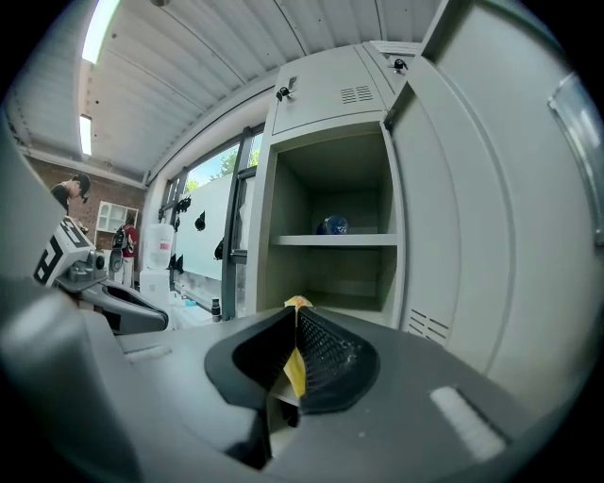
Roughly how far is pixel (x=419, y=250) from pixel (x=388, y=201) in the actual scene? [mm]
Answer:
Best guess: 220 millimetres.
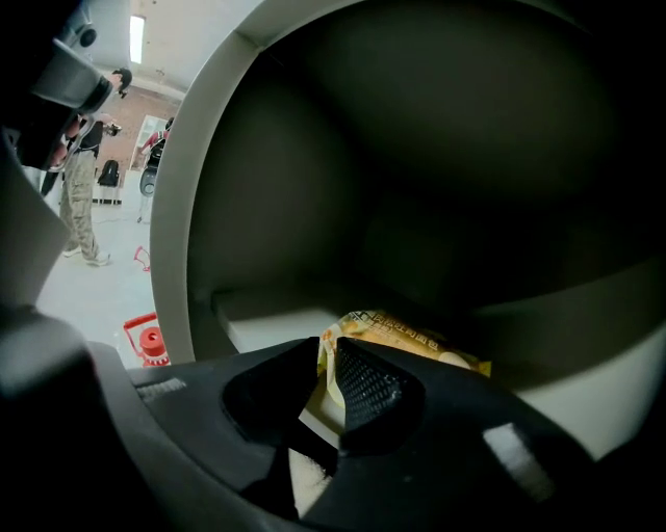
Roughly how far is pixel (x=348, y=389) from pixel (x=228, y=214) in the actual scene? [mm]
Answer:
Best guess: 165 millimetres.
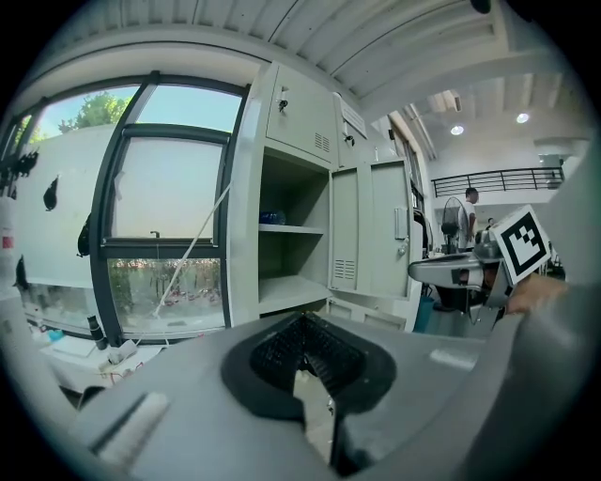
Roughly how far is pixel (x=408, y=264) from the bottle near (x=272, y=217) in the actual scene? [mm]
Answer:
Best guess: 464 millimetres.
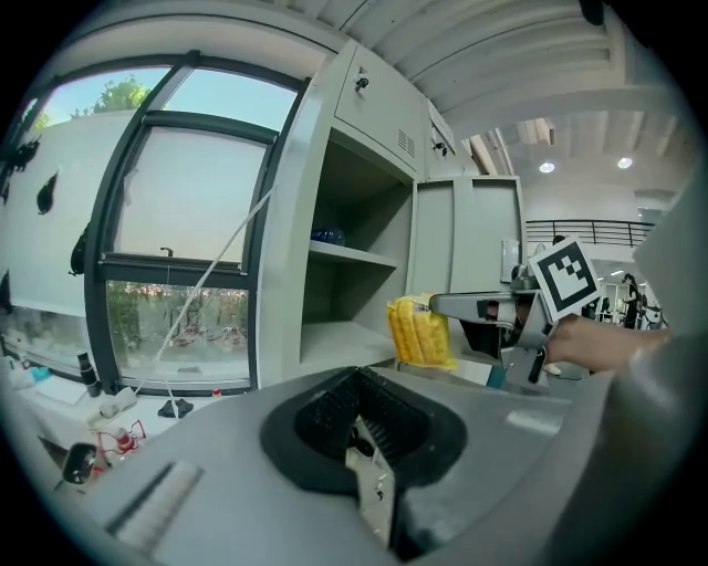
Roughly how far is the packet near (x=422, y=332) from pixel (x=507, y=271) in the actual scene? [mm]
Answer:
Best guess: 246 millimetres.
